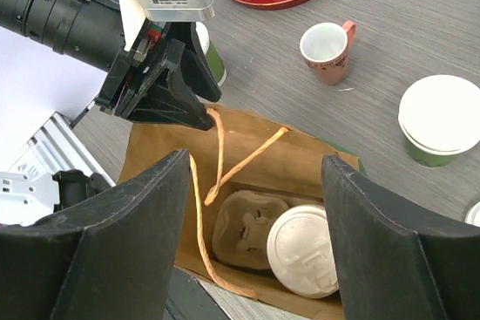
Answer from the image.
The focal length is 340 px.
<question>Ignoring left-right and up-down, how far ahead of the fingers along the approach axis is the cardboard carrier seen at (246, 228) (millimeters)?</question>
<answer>105 millimeters.</answer>
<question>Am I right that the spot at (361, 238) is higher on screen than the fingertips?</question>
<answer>No.</answer>
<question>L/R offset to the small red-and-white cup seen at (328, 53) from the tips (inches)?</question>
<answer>4.1 inches to the right.</answer>
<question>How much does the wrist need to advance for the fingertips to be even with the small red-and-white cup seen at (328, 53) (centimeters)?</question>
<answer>32.3 centimeters.</answer>
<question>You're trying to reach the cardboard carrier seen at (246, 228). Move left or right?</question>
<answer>Left.</answer>
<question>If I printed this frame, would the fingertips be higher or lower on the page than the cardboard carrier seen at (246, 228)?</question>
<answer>Higher.</answer>
